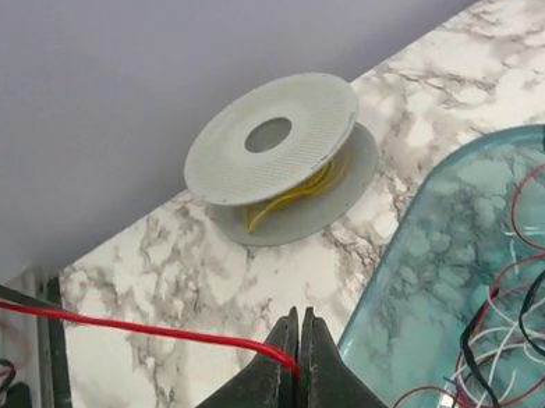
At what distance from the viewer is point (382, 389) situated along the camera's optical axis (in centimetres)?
39.9

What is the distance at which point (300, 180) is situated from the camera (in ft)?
1.669

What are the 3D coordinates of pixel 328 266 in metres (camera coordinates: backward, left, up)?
(-0.511, -0.053, -0.059)

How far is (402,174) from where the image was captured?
1.814 feet

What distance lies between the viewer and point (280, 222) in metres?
0.574

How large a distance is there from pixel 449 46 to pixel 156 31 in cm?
34.5

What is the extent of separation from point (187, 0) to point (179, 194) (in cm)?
24.4

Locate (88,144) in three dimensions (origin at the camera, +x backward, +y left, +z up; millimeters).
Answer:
(-683, 217, 70)

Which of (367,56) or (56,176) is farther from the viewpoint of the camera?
(367,56)

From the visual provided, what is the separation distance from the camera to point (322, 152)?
520 millimetres

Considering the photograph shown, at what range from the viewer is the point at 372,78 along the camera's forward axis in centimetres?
69.6

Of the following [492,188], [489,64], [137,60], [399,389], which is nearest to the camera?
[399,389]

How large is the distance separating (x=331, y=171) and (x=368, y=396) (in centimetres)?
50.1

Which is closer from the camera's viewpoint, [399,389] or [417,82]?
[399,389]

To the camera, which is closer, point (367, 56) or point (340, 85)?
point (340, 85)

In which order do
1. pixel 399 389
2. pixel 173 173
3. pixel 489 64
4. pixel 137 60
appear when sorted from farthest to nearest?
pixel 173 173, pixel 137 60, pixel 489 64, pixel 399 389

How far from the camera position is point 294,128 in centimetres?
57.3

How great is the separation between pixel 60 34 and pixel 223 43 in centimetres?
17.6

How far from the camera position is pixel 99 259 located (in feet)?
2.261

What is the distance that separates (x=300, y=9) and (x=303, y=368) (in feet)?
2.104

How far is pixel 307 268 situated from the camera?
522 millimetres

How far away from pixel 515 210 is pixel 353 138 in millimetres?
225

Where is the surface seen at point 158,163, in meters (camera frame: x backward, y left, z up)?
(-0.724, 0.144, 0.050)
